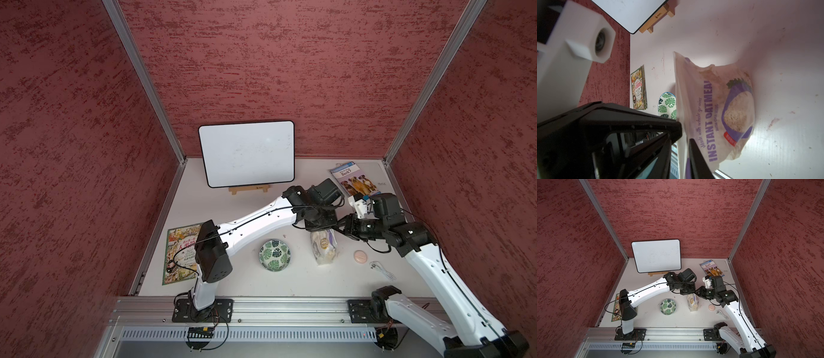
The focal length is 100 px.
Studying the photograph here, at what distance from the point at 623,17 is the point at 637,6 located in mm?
113

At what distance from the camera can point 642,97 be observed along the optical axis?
57.9 centimetres

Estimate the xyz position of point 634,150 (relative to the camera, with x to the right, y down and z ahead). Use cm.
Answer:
(-4.8, 6.3, 10.9)

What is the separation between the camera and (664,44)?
0.44m

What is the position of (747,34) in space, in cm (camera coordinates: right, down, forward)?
(15.7, -11.4, 22.9)

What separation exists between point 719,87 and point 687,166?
3.55 inches

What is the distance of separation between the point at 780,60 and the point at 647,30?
1.809ft

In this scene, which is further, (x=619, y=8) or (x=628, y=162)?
(x=619, y=8)

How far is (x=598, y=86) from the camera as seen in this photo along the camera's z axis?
644mm

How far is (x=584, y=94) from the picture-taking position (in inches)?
23.50

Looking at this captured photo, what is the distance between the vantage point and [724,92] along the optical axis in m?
0.13

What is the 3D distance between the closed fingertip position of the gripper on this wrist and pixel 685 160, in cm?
1.8

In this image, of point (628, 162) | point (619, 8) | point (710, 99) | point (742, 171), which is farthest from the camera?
point (619, 8)

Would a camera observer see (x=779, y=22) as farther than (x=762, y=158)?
No

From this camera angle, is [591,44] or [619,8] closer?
[591,44]

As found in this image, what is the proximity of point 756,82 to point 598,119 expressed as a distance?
0.897 ft

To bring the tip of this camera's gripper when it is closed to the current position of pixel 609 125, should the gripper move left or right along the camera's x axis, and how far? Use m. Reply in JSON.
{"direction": "left", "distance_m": 0.051}

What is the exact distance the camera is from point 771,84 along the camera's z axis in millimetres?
203

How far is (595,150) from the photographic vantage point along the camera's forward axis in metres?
0.07

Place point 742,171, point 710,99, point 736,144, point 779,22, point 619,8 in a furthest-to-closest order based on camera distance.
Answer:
point 619,8
point 742,171
point 779,22
point 736,144
point 710,99

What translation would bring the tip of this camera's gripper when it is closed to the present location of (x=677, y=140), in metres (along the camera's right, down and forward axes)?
(-0.002, 0.000, 0.008)

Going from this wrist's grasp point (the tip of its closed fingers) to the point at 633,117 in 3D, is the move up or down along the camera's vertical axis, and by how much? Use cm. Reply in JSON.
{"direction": "up", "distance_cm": 2.7}

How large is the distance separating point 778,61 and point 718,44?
5.24 inches

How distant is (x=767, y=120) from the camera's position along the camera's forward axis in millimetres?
208

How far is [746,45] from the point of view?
232 millimetres

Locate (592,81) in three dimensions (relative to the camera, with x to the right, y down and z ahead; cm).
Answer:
(-53.3, -3.6, 62.3)
